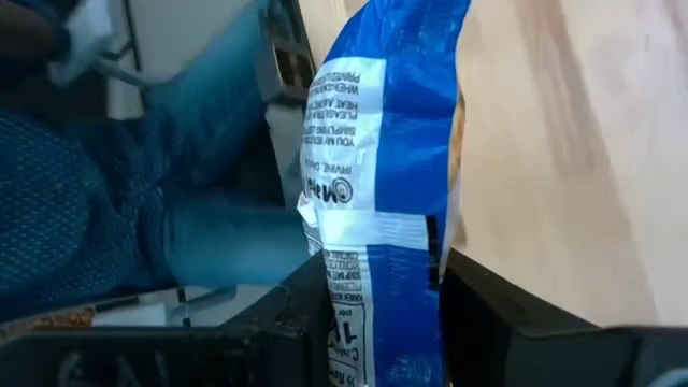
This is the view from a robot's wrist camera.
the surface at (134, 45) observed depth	191 cm
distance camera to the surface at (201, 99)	61 cm
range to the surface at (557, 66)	22 cm
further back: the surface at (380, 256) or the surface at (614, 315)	the surface at (614, 315)
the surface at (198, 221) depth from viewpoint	66 cm
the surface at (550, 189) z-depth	23 cm
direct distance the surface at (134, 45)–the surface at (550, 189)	228 cm
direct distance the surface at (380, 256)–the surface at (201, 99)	63 cm
